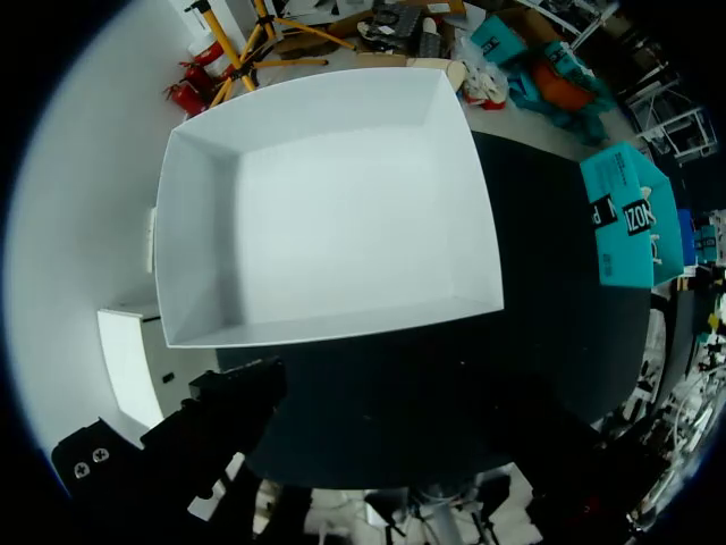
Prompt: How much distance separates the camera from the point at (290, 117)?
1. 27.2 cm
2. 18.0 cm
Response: 1. 27.2 cm

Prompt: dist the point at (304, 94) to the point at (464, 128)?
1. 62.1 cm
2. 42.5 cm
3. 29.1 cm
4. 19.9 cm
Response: 4. 19.9 cm

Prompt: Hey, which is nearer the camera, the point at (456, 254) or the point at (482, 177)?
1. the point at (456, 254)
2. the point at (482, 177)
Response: 2. the point at (482, 177)

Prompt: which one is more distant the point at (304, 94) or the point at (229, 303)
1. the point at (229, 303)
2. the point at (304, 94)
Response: 1. the point at (229, 303)

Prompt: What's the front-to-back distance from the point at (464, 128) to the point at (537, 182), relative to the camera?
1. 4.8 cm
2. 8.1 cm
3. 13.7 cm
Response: 3. 13.7 cm

